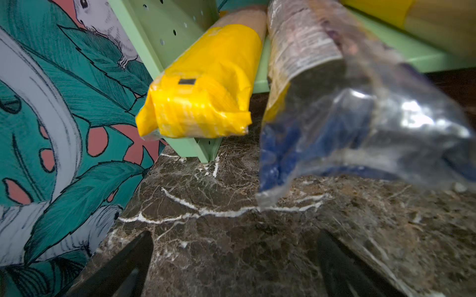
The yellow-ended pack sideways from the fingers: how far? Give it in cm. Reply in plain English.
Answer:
In the left-right direction, the yellow-ended pack is displaced from the claw by 1.7 centimeters left.
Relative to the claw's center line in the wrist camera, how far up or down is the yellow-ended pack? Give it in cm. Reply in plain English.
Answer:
In the gripper frame, the vertical correction needed to align with the yellow-ended pack is 6.7 centimeters up.
